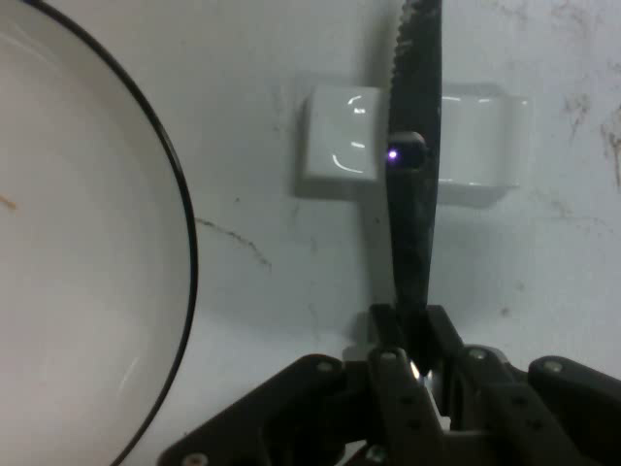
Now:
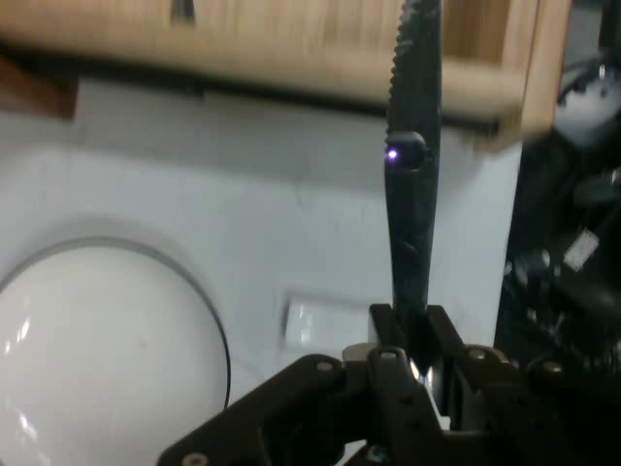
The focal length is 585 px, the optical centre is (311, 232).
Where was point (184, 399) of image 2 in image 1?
[106, 313]
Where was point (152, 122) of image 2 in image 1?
out of view
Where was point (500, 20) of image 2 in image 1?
out of view
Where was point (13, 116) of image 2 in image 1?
out of view
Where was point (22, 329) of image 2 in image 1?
out of view
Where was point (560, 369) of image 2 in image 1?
on the gripper
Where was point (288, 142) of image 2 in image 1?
out of view
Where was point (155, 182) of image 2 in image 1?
out of view
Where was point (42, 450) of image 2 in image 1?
out of view
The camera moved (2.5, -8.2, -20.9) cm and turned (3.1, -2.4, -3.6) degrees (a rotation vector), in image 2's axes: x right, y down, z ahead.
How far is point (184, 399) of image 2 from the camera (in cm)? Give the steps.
Same point in image 1: (106, 313)
Lens distortion: small
With the camera's turn undone = (106, 313) rotated by (-3.1, 2.4, 3.6) degrees = (126, 332)
Disparity in y = 332 - 399 = -67 px
Pixels from centre = 332 - 232 = 100 px
Depth = (focal length * move down - pixels from centre * move ahead) / disparity = (585 * (-8.2) - 100 * (-20.9)) / (-67) = (-4797 - (-2090)) / (-67) = -2707 / (-67) = 40.4 cm
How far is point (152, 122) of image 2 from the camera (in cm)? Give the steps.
Same point in image 1: out of view, so can't triangulate
Depth by eye: about 42.2 cm
